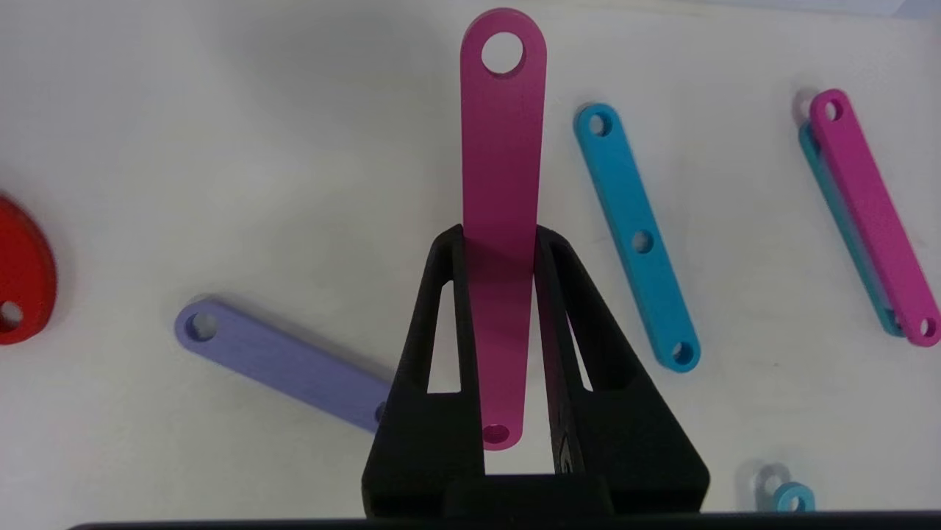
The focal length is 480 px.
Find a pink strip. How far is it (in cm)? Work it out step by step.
Location: (502, 148)
Edges: (463, 229), (536, 229)
Span in pixels = 536 - 463 = 73 px
Physical span ≈ 1.8 cm
Depth = focal length · physical span / span in pixels = 480 · 1.8 / 73 = 11.8 cm
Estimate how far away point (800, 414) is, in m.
0.220
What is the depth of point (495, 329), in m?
0.132
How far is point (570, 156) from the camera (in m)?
0.197
